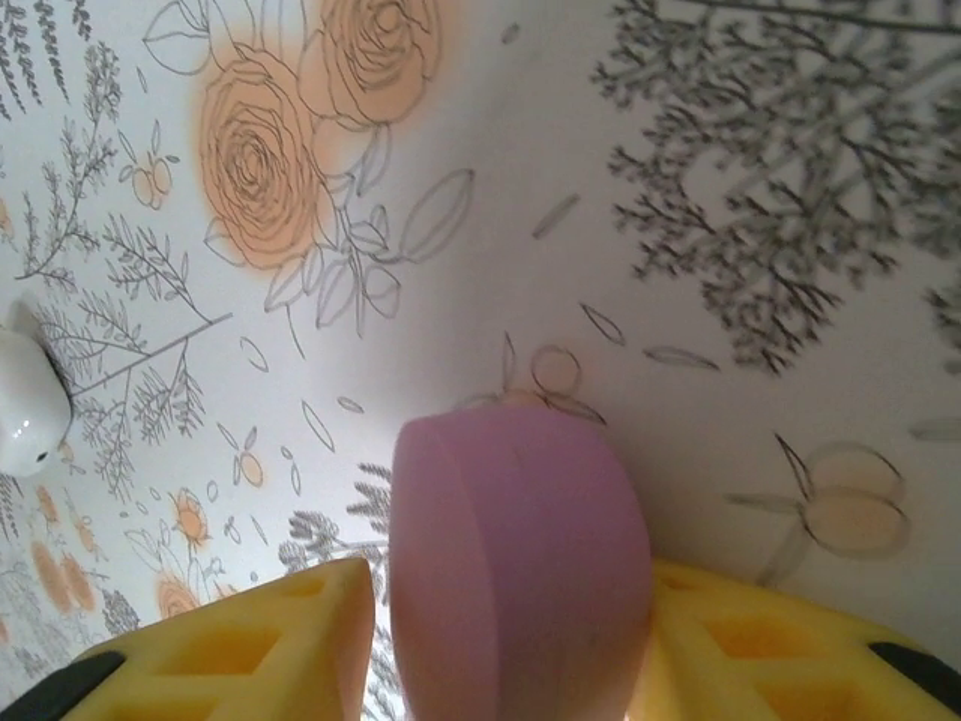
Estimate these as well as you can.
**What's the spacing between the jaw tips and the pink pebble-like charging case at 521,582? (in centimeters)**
3cm

